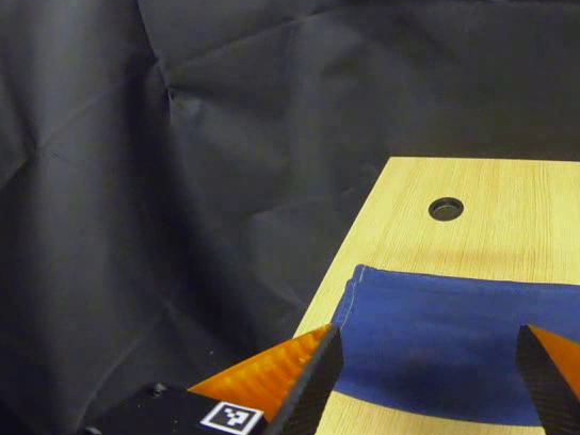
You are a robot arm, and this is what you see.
[request] distance from camera to the spot at pixel [495, 168]? Report lengths in m. Tell me briefly.
[reply] About 0.519 metres from the camera.
[request] Depth to the spot at pixel [414, 349], please. Report lengths in m. Tell me briefly.
[reply] Maybe 0.346 metres.
[request] How far back from the lens is the spot at pixel [558, 427]? Report lengths in m. Tell me briefly.
[reply] 0.064 metres, roughly.
[request] What's the z-distance of the spot at pixel [502, 144] from the camera? Report lengths in m. Tell me briefly.
[reply] 0.485 metres from the camera.
[request] If I'm looking through this camera, how far away is the spot at pixel [448, 237]? Report lengths in m. Tell me briefly.
[reply] Roughly 0.457 metres.
[request] Find the real distance, not the image one, between the spot at pixel [495, 168] and the spot at pixel [558, 427]. Report lengths in m. Tell me briefly.
[reply] That's roughly 0.567 metres.
